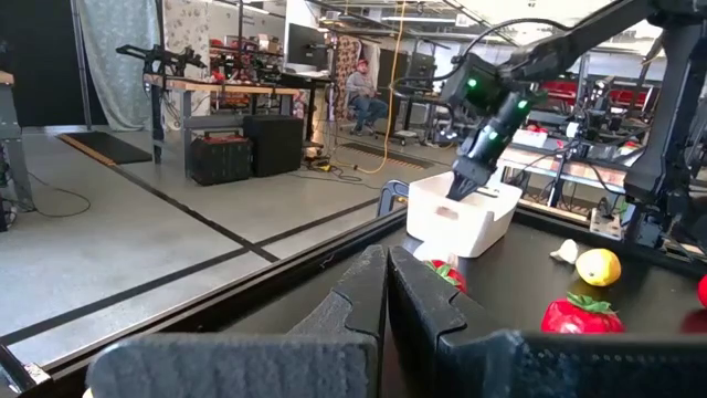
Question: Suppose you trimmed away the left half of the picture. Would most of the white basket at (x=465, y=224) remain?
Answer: yes

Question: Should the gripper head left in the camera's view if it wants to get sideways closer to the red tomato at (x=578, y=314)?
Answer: no

